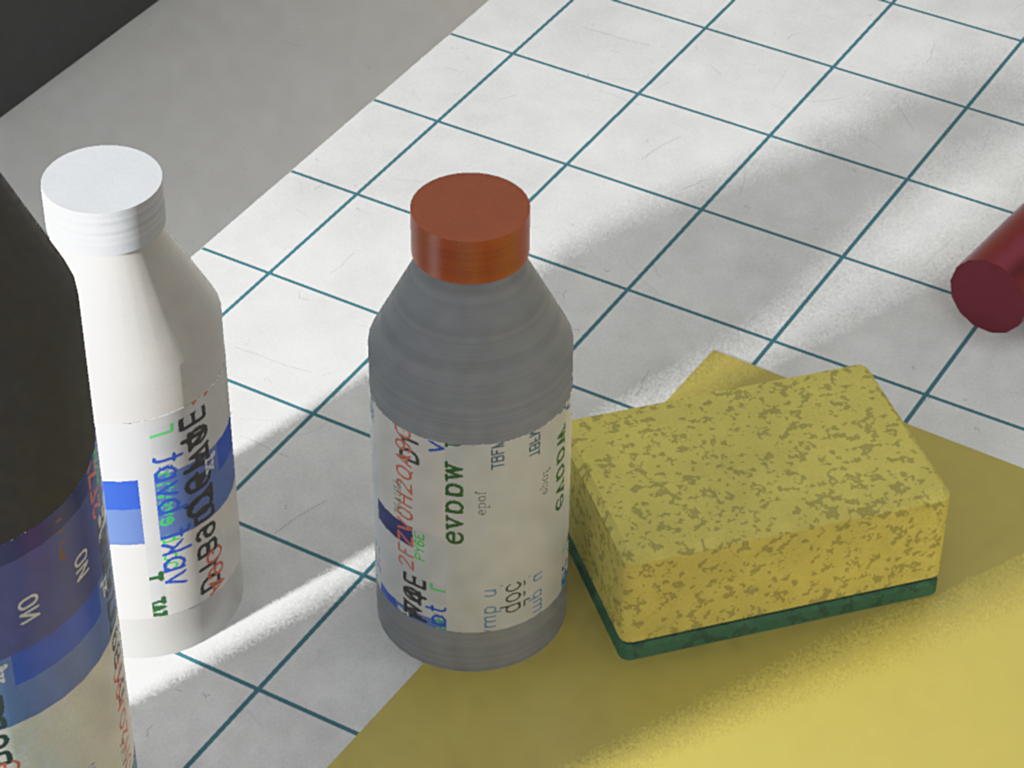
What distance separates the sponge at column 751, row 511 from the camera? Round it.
Roughly 71cm.
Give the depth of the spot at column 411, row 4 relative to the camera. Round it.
Roughly 271cm.
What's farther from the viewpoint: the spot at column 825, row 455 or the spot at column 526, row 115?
The spot at column 526, row 115.
